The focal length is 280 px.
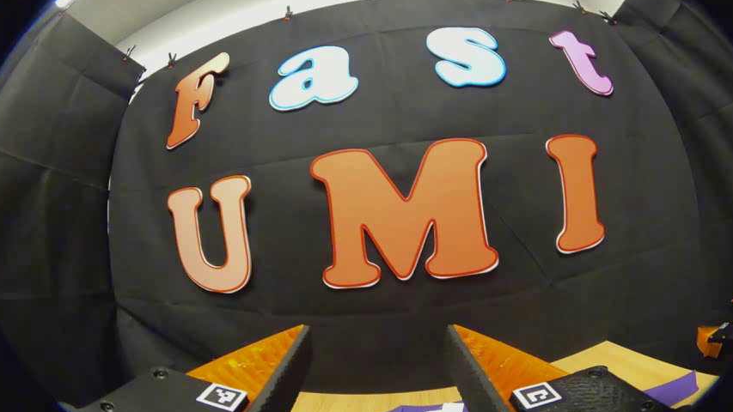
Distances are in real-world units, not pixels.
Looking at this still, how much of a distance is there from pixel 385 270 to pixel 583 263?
52.7cm

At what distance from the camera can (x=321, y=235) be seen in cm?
61.1

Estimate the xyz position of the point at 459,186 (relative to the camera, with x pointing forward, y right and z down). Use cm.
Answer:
(56.9, 20.0, -4.8)

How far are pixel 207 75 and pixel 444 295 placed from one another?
3.490ft

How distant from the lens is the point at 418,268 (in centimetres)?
58.7

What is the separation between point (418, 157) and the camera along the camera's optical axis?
0.592m

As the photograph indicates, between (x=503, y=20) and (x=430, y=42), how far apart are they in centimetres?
30.1

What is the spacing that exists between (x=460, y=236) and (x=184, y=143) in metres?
0.837

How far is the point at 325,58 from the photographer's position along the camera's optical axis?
2.170ft

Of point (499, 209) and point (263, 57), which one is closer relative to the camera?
point (499, 209)

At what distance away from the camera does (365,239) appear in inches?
23.47

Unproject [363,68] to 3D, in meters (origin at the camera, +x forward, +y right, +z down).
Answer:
(0.640, -0.011, -0.412)

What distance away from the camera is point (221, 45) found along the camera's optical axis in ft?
2.442

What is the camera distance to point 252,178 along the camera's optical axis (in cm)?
63.5

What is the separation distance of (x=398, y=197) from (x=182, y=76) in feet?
3.177

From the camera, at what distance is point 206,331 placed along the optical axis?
64.2cm

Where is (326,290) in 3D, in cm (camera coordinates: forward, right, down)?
(61.0, -9.3, 22.4)

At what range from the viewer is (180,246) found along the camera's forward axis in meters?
0.659

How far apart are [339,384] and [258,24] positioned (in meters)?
1.435
